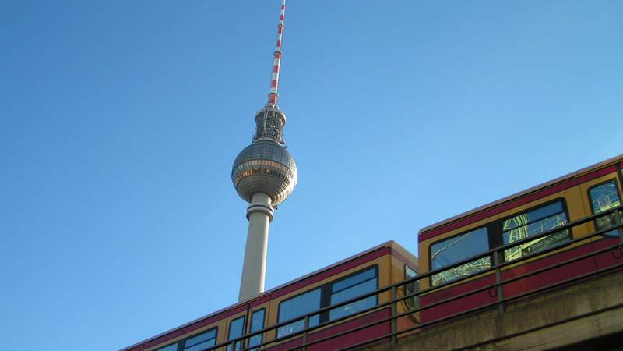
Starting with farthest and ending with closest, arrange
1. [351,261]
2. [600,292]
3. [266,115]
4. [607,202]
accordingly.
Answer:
[266,115] > [351,261] > [607,202] > [600,292]

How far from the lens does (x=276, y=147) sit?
66.8 meters

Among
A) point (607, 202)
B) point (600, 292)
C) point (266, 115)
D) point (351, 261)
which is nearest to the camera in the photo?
point (600, 292)

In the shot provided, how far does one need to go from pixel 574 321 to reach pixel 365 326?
2609mm

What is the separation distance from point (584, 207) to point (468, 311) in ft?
13.4

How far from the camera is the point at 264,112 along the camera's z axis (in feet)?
230

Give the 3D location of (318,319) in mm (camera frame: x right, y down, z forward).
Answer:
(148, 2884, 15672)

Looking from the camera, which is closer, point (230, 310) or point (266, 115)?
point (230, 310)

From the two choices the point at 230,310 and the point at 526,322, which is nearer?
the point at 526,322

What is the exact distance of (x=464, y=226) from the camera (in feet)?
46.3

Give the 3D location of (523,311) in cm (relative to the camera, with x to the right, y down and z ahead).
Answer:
(252, 161, 927)

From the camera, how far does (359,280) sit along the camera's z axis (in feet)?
50.7

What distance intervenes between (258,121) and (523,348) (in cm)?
6256

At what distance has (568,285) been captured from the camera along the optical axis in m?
9.84

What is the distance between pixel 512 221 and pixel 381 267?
9.28 ft

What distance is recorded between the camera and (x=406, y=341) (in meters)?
10.3

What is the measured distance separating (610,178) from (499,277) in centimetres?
381

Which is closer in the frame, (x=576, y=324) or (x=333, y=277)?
(x=576, y=324)

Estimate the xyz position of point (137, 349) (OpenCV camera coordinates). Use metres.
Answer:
(-4.60, 4.60, 20.66)

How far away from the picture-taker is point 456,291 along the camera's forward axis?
525 inches

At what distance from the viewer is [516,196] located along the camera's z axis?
44.8 ft

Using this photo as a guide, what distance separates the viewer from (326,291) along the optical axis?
1596cm

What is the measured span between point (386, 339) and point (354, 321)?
1.83 meters
